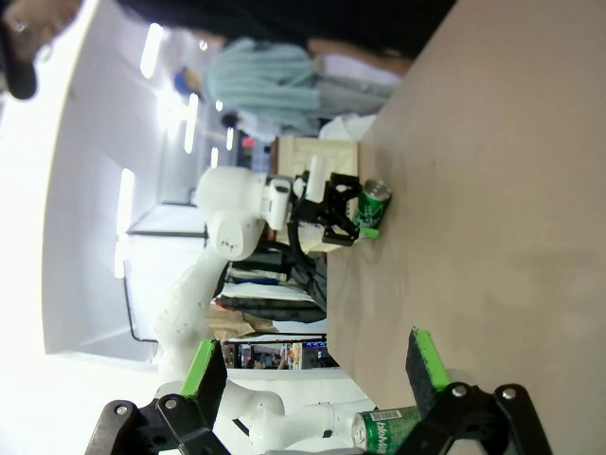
How far does the point at (76, 160) lie from the point of view of this shot? Round it.
2.3 m
Which is further into the scene, the point at (414, 186) or the point at (533, 245)?
The point at (414, 186)
Is the point at (294, 298) more than 4 m from where the picture was taken?
Nope
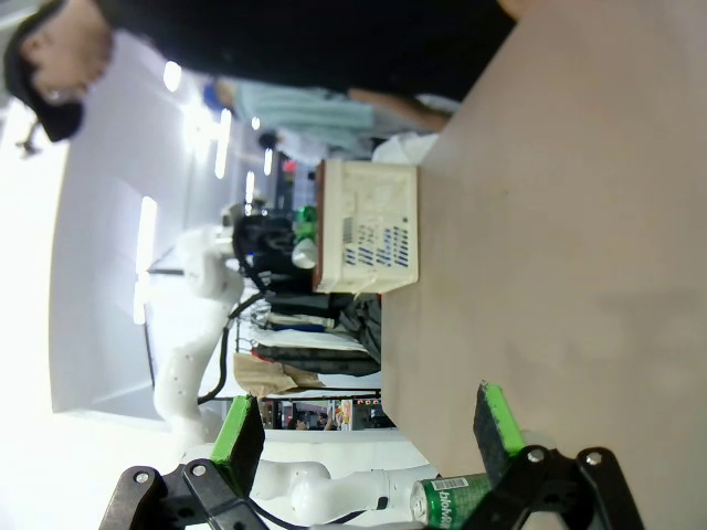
How far does the point at (682, 322) lie from the point of view of this shot? Round it.
0.2 m
Which is further into the scene, the point at (334, 327) or the point at (439, 222)?
The point at (334, 327)
Is the point at (386, 214) more than 1 m from where the picture was taken?
Nope
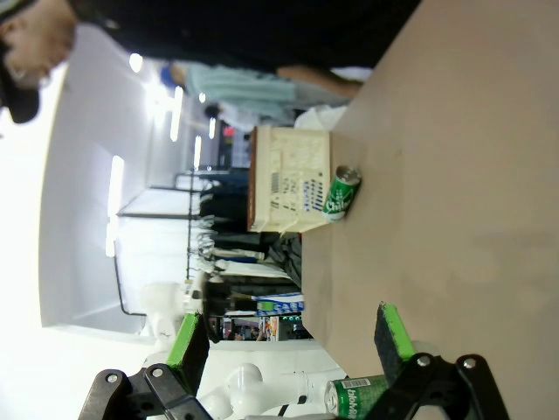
How far does the point at (19, 219) lie from the point of view of this shot? Round it.
1.7 m
Which is further into the scene, the point at (517, 66) or the point at (471, 238)?
The point at (471, 238)
Is the point at (129, 133) more than 1 m from where the picture was taken?
Yep
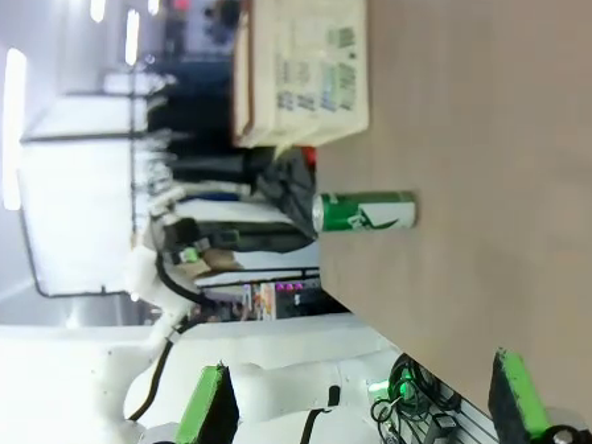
How far does the point at (20, 315) lie from the point of view of this shot? Round it.
2.6 m
Which is further into the scene, the point at (75, 423) or the point at (138, 82)?
The point at (138, 82)
Is the point at (463, 45) more than 0.8 m from where the picture was taken?
Nope
